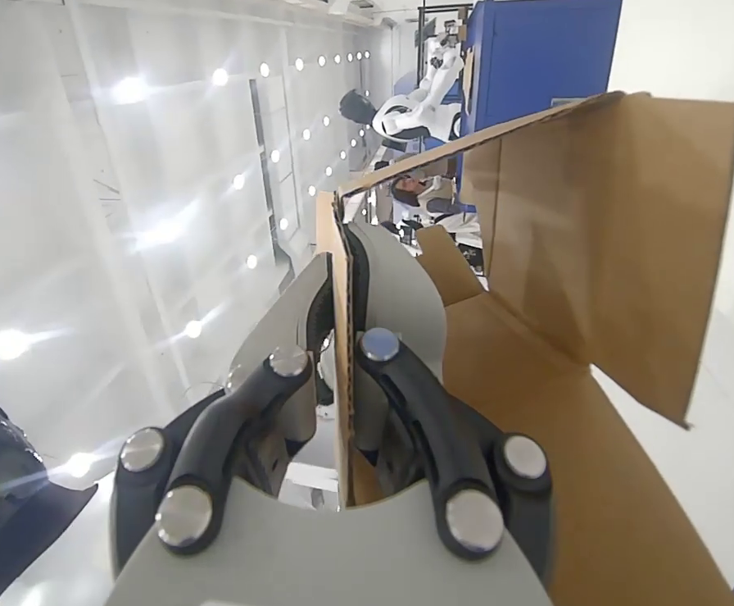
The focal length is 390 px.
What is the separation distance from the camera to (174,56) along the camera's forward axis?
14.262 feet

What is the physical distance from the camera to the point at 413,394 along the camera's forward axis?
0.085 m

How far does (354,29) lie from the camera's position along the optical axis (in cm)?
691.5

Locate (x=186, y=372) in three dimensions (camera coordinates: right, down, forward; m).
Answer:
(-2.242, 0.909, 4.932)

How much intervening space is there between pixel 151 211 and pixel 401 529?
5.080m

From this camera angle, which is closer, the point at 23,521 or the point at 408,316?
the point at 408,316

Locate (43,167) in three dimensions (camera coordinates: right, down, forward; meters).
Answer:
(-3.124, -1.286, 3.324)

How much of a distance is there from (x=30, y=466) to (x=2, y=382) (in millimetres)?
4091

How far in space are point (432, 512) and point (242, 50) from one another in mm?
6647

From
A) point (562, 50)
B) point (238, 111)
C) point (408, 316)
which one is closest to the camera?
point (408, 316)

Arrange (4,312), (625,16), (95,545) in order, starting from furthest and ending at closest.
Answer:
(4,312)
(625,16)
(95,545)

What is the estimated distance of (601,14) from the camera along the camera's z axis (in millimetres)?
980

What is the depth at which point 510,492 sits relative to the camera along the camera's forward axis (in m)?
0.076

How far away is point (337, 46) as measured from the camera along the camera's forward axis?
273.53 inches

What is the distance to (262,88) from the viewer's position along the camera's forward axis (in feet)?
18.509

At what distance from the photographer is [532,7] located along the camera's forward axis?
100.0 centimetres

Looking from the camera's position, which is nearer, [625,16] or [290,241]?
[625,16]

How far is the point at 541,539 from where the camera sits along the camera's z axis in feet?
0.235

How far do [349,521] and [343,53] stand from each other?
8.528 metres

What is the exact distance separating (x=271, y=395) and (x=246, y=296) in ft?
19.414

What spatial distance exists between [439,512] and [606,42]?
1335mm

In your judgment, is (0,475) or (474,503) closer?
(474,503)

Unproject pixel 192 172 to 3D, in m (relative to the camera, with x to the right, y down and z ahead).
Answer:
(-2.212, -1.677, 4.768)
